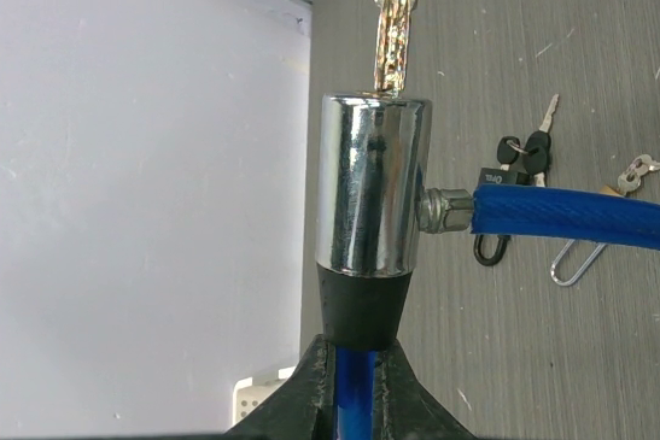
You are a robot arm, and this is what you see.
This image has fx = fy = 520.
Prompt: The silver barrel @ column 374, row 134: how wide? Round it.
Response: 1 inch

